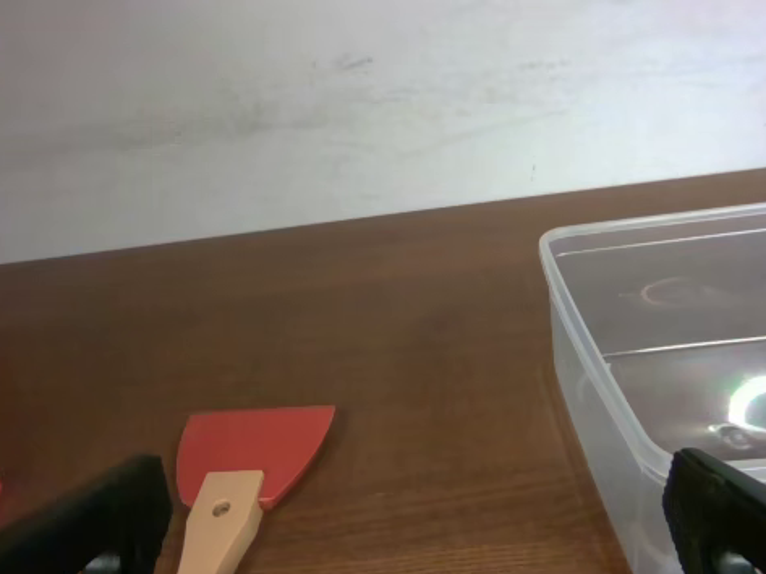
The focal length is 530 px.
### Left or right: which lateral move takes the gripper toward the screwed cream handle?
left

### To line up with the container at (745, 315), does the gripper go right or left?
right

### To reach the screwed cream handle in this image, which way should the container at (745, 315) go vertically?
down

